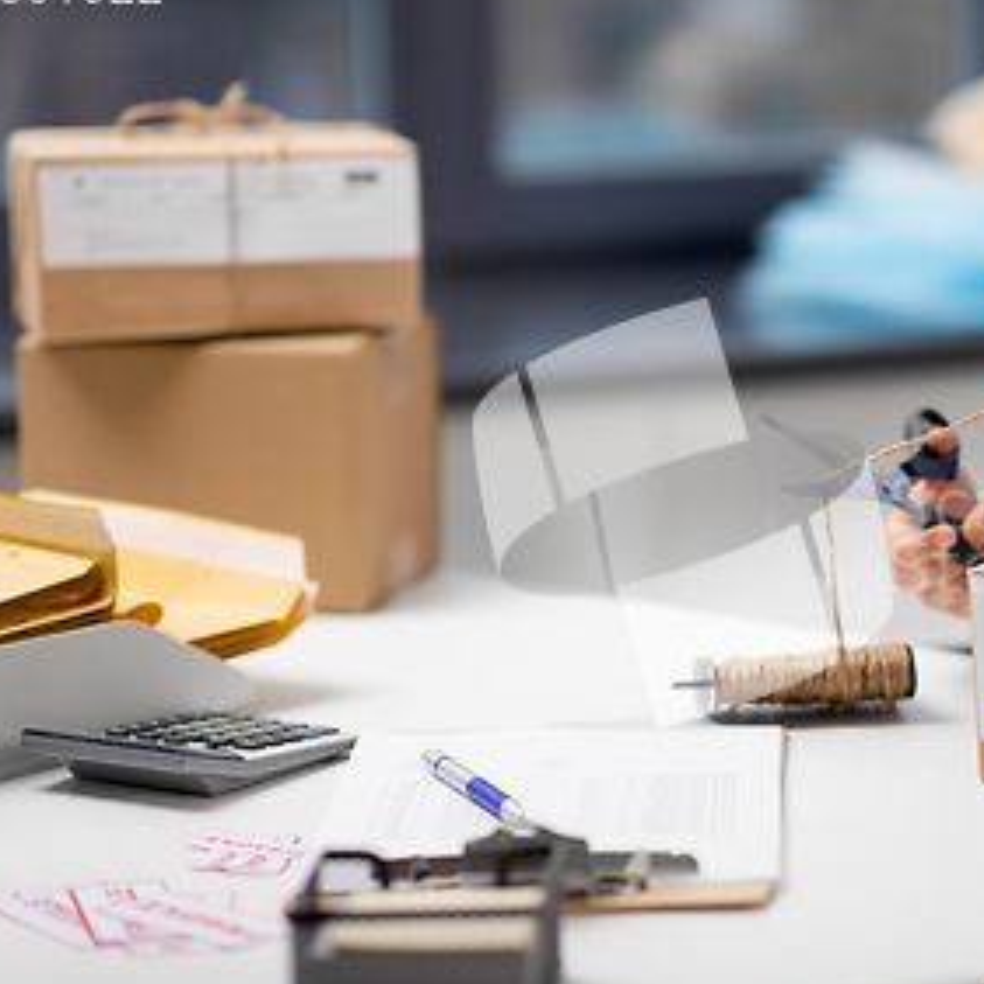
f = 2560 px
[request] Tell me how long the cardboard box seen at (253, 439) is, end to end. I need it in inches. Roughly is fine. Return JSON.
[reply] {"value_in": 11}
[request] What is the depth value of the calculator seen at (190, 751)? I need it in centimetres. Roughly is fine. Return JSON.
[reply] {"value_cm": 125}
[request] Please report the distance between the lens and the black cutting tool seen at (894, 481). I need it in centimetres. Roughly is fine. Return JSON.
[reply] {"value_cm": 140}
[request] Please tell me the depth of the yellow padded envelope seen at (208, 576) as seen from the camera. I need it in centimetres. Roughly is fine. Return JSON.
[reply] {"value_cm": 148}
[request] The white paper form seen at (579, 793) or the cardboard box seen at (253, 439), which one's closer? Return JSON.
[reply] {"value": "white paper form"}
